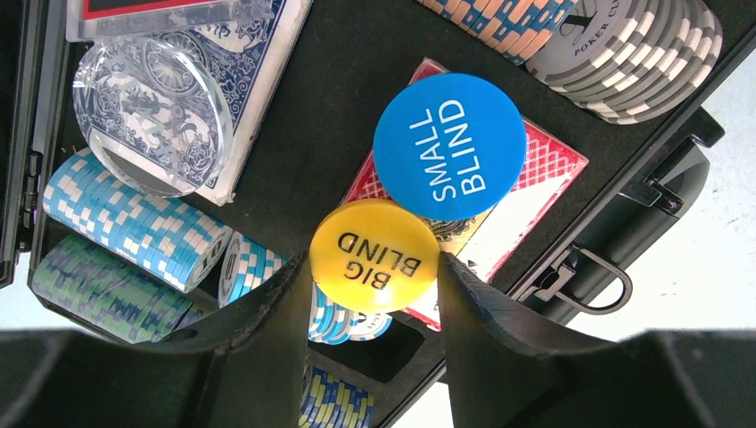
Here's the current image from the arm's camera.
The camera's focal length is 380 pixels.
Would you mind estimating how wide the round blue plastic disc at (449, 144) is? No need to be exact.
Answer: roughly 5 centimeters
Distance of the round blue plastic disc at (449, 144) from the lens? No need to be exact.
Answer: It's about 12 centimeters away.
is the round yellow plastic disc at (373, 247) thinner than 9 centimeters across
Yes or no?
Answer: Yes.
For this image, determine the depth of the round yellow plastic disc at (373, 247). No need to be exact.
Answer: I'd say 14 centimeters.
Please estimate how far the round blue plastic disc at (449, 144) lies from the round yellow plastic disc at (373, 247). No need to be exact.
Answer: The distance is about 5 centimeters.
